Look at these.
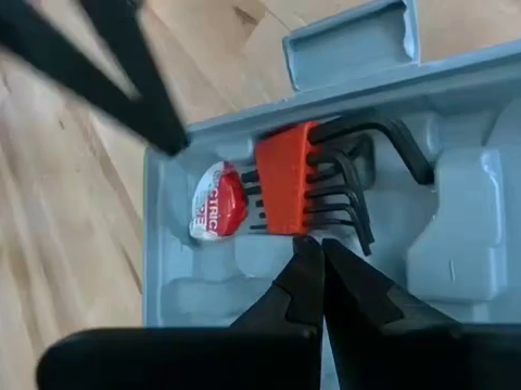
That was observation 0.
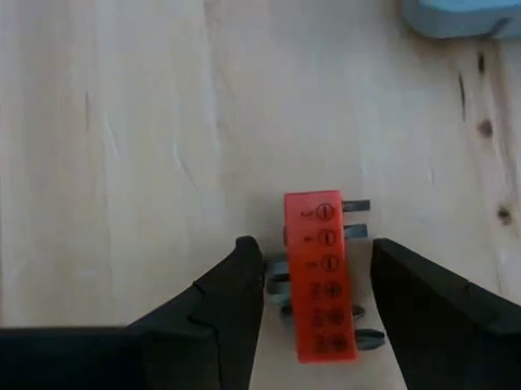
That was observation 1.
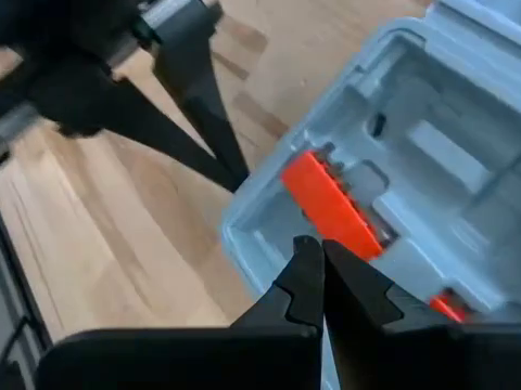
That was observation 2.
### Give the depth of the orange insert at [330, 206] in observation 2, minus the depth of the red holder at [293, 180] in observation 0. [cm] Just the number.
2.9

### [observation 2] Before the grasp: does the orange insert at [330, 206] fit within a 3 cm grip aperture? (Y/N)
Y.

